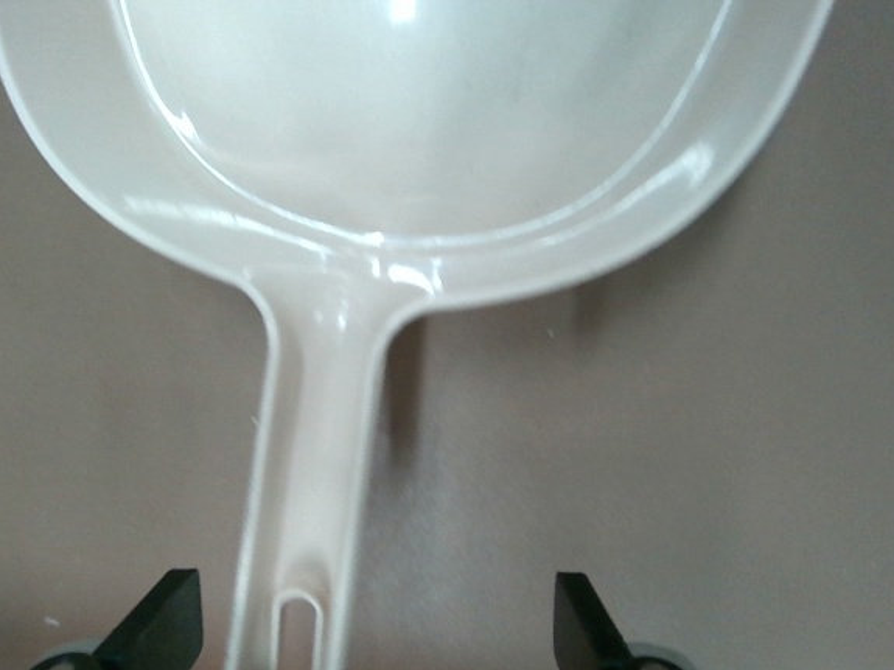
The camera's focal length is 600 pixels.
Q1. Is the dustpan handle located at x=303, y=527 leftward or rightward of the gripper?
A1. Left.

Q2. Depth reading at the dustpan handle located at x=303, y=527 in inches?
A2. About 6.4in.

